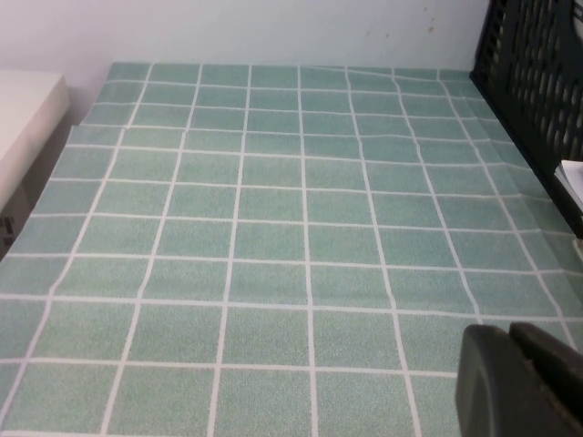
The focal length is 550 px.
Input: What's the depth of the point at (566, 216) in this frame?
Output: 41.6 cm
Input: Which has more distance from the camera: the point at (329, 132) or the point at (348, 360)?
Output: The point at (329, 132)
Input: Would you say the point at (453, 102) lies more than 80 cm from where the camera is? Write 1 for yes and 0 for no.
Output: 0
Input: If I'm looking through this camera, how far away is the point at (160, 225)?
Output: 38.4 cm
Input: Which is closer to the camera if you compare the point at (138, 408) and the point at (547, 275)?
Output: The point at (138, 408)
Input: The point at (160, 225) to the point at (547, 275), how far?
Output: 26.1 cm
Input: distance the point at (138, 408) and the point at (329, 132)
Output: 30.2 cm
